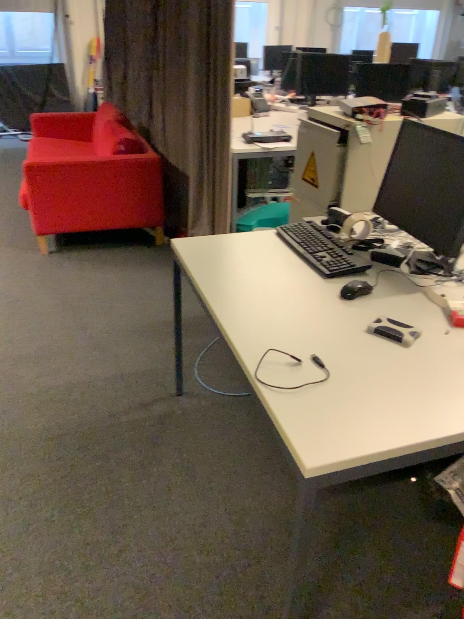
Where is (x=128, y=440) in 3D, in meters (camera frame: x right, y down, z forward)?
(-0.40, 0.54, 2.01)

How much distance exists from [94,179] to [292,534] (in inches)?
112

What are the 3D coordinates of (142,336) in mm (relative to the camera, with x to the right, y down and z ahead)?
(-462, 174, 2674)

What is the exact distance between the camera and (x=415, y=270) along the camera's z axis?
1.73 m

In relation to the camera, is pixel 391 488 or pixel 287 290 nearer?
pixel 287 290

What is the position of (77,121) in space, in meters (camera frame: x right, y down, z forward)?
(-1.19, -1.40, 3.95)

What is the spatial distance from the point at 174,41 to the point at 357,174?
1741 millimetres

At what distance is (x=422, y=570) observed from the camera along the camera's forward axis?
1557 millimetres

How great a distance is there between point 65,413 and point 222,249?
972 mm

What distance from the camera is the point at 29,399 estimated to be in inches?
87.0

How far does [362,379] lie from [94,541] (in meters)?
1.02

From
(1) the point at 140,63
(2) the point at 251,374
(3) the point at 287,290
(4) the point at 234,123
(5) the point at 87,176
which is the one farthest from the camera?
(4) the point at 234,123

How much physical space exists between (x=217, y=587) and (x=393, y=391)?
82 centimetres

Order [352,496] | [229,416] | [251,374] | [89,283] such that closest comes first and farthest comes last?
[251,374], [352,496], [229,416], [89,283]

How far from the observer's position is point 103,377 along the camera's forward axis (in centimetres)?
236

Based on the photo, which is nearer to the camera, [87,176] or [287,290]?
[287,290]

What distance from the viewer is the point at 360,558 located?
159cm

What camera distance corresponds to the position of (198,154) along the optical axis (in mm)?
3299

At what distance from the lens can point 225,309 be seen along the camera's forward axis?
1.47 m

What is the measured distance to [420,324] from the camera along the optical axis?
1.41 meters

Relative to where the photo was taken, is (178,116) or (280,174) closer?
(178,116)

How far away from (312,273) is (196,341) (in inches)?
42.7

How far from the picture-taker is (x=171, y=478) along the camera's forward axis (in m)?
1.84
